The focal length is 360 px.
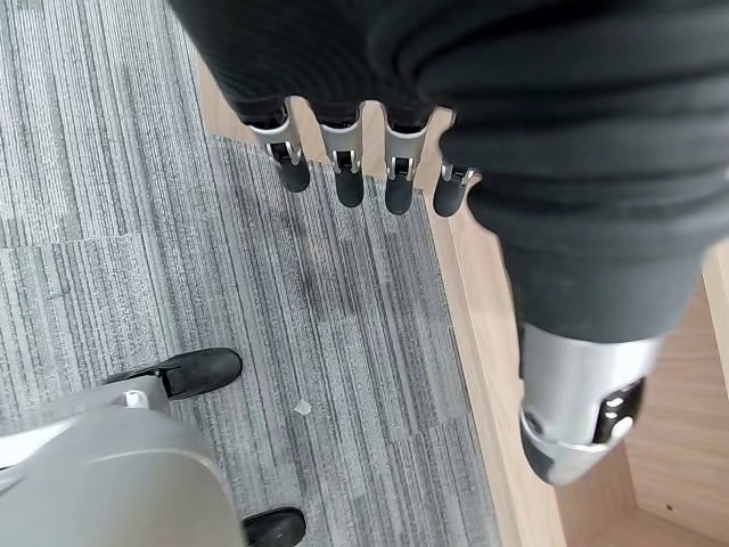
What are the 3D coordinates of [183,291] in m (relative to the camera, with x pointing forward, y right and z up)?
(0.540, -0.287, 0.005)

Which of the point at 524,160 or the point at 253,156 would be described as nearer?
the point at 524,160

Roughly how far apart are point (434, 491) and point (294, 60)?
29.49 inches

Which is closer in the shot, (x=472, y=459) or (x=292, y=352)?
(x=292, y=352)

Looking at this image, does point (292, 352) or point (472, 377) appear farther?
point (472, 377)

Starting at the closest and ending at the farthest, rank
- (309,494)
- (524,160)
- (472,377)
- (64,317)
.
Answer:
(524,160) < (64,317) < (309,494) < (472,377)

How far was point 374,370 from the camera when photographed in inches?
25.58

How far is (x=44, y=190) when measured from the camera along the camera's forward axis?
1.597 ft

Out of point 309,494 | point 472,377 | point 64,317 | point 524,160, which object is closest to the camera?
point 524,160

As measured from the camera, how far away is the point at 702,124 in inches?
1.79

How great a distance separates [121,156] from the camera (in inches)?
20.69

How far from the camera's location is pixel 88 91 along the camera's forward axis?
1.701 ft

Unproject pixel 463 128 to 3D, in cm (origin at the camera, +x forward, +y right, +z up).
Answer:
(6.3, 1.6, 2.9)

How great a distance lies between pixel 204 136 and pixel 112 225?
0.196 meters

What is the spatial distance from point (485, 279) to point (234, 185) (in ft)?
1.592

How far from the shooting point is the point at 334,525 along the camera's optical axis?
59.4cm

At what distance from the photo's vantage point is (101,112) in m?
0.522

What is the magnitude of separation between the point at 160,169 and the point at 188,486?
49.2 centimetres

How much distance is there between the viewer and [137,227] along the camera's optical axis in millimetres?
524

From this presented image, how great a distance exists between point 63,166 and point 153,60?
216 mm

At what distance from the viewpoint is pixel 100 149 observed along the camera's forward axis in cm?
51.7

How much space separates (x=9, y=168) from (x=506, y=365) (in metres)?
0.840

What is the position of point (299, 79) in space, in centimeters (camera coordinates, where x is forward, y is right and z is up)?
(7.5, -1.6, 4.5)
